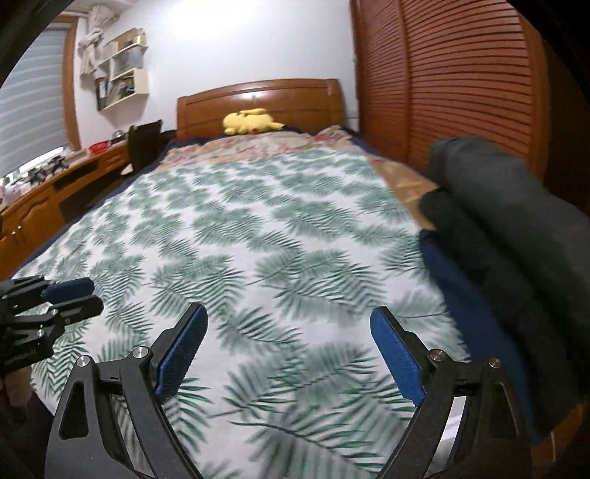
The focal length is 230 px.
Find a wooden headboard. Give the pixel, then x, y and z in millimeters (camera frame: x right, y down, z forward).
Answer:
[258,100], at (-243, -1211, 1618)

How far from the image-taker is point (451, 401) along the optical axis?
4.3cm

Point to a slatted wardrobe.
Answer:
[461, 85]

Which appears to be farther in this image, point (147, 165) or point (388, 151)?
point (147, 165)

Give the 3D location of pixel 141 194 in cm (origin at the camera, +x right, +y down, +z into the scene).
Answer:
(-61.1, -20.9, 79.0)

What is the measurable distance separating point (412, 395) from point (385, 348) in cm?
3.3

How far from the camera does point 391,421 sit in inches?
5.36

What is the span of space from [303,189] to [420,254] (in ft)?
1.286

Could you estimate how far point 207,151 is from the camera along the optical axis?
1429 mm

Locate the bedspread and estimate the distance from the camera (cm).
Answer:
(258, 228), 48.0 cm

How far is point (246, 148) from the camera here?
1.397 metres

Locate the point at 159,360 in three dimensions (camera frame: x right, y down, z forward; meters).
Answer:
(-0.047, 0.043, 0.066)

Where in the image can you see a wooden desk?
(55, 184)

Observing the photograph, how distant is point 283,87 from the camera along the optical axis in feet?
5.205

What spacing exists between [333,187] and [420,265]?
1.215 ft

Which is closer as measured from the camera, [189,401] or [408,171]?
[189,401]

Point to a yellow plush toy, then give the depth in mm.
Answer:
[251, 120], 1539 mm

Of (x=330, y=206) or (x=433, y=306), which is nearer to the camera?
(x=433, y=306)

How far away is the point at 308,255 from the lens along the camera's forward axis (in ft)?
1.292

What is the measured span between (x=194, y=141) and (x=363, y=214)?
5.387 feet

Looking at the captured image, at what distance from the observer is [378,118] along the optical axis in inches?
45.84

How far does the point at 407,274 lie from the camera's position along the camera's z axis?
0.991 feet
